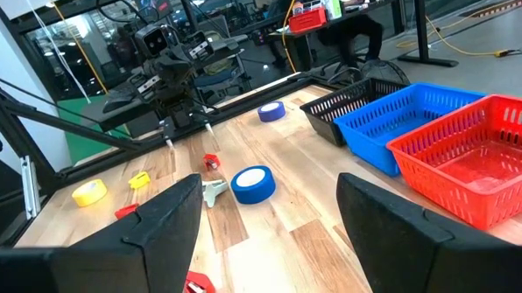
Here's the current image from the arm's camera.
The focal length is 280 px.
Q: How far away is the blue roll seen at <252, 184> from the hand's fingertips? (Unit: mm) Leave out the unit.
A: 289
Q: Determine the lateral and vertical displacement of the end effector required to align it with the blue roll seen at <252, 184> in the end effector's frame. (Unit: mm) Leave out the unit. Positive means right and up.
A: [-3, -144]
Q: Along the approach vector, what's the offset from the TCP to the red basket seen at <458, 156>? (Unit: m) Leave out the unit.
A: 0.209
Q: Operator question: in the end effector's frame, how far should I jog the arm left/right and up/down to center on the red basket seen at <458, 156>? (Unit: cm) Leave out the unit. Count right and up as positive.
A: [+24.1, -8.2]
